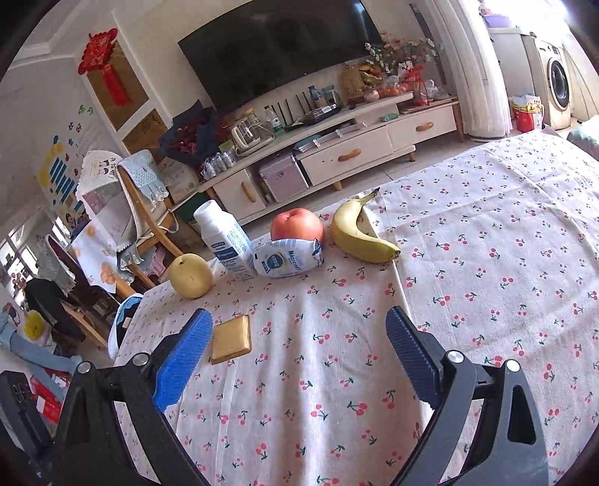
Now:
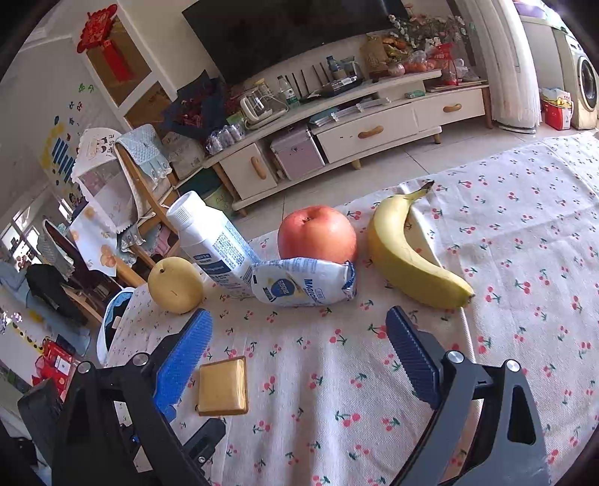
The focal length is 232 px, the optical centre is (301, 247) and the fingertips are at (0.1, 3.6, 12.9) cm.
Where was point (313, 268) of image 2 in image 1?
[293, 244]
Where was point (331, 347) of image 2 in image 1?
[308, 296]
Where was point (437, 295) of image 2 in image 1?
[375, 254]
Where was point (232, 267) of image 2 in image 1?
[239, 253]
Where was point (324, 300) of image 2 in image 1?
[302, 266]
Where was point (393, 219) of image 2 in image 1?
[348, 214]
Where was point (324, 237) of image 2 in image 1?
[300, 226]
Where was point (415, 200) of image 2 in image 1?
[366, 202]
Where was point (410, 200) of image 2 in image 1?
[362, 202]
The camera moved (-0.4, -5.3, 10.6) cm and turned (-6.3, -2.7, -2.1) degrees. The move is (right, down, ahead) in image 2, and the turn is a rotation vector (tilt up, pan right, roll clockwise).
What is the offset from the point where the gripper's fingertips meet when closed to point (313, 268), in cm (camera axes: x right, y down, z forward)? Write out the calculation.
Match in image 1: (293, 244)
Lens distortion: small
Without the rotation = (293, 244) rotated by (6.3, 2.7, 2.1) degrees = (305, 218)
Disparity in y = 218 - 268 = -50 px
Pixels from centre = 218 - 247 = -29 px
Depth = (focal length · move down - pixels from centre · move ahead) / disparity = (232 · (-5.3) - (-29) · 10.6) / (-50) = (-1229.6 - (-307.4)) / (-50) = -922.2 / (-50) = 18.4 cm
Right of the camera = (x - centre x) · depth / focal length = (313 - 301) · 18.4 / 232 = 1.0 cm
Down from the camera = (y - centre y) · depth / focal length = (268 - 247) · 18.4 / 232 = 1.7 cm
From the fingertips = (right, down, depth) - fingertips = (1.0, 1.7, 18.4) - (0.1, 3.6, 12.9) = (0.9, -1.9, 5.5) cm
Between the fingers? no
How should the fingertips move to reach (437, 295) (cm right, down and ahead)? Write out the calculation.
Match in image 1: (375, 254)
Lens distortion: too large to triangulate
Depth ≈ 14.8 cm
Right of the camera ≈ 10.2 cm
Down from the camera ≈ 3.6 cm
From the fingertips = (right, down, depth) - fingertips = (10.2, 3.6, 14.8) - (0.1, 3.6, 12.9) = (10.1, 0.0, 1.9) cm
Between the fingers? no
